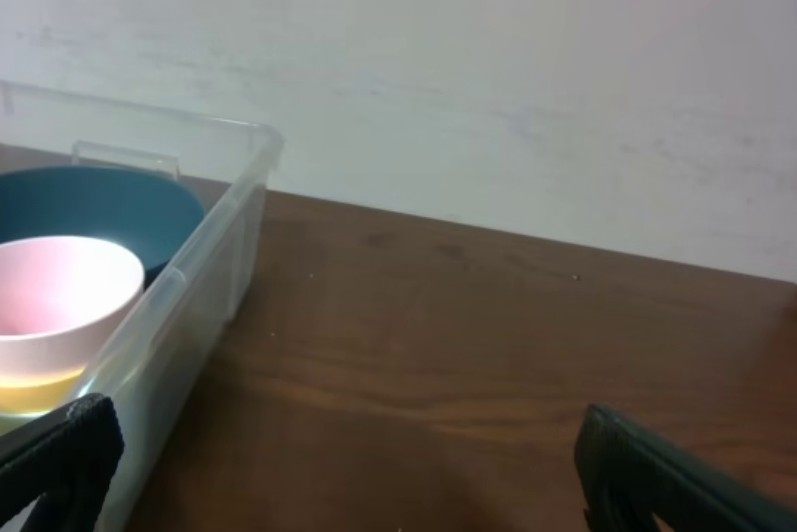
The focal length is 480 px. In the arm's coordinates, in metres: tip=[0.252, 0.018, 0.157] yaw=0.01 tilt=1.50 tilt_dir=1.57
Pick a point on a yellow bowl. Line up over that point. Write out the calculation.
Yellow bowl: pixel (14, 387)
Where the gripper would land: below the image
Gap right in the image ≈ -0.112 m
Gap up in the image ≈ 0.061 m
Image right, in the arm's axes = (cos(yaw), sin(yaw)) = (cos(0.01), sin(0.01)) = (1.000, 0.010)
Image up, in the arm's axes = (-sin(yaw), cos(yaw)) = (-0.010, 1.000)
Move = gap right · image right + gap up · image up = -0.112 · (1.000, 0.010) + 0.061 · (-0.010, 1.000) = (-0.113, 0.060) m
Target = tip + move = (0.252, 0.018) + (-0.113, 0.060) = (0.139, 0.078) m
Distance to move = √((-0.113)² + 0.060²) = 0.128 m
Lined up already (within 0.02 m)? 0.128 ≥ 0.02, so no
